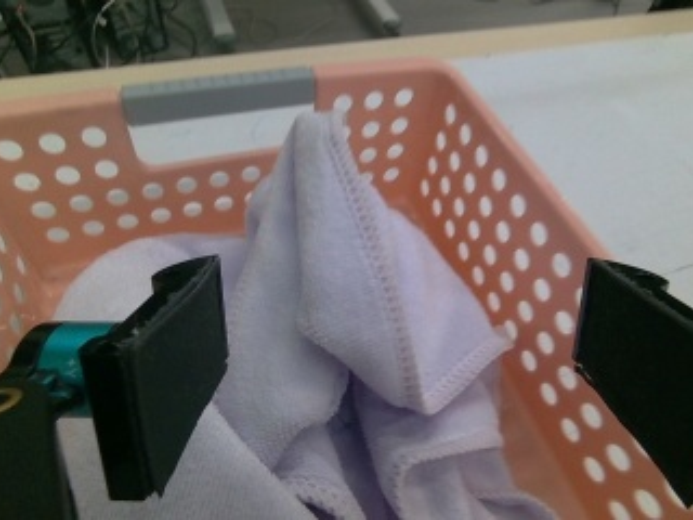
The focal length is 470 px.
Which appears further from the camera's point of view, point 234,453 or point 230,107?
point 230,107

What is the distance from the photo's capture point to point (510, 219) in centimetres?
19.3

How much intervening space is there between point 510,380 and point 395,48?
315 mm

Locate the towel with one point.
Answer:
(330, 358)

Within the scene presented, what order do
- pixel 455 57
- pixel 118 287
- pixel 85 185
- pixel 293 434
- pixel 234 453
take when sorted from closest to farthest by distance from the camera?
1. pixel 234 453
2. pixel 293 434
3. pixel 118 287
4. pixel 85 185
5. pixel 455 57

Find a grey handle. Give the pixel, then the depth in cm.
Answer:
(219,92), 19.2 cm

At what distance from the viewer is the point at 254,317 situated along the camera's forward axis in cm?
17.0

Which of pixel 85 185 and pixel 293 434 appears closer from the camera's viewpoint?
pixel 293 434

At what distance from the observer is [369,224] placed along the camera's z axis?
6.33 inches

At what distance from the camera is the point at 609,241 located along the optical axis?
273 millimetres

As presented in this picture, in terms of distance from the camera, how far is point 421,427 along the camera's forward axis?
6.61 inches

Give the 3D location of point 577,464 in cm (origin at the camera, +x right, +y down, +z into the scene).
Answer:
(9.1, 8.0, 18.2)

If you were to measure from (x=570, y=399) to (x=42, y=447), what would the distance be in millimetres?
177

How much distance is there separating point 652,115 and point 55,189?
0.404m

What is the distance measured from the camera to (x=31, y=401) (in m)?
0.062

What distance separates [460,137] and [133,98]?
5.54 inches

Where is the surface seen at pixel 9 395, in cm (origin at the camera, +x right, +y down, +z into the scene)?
(-4.5, 1.8, 6.3)

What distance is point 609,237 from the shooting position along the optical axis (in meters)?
0.275

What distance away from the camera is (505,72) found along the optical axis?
37.9cm
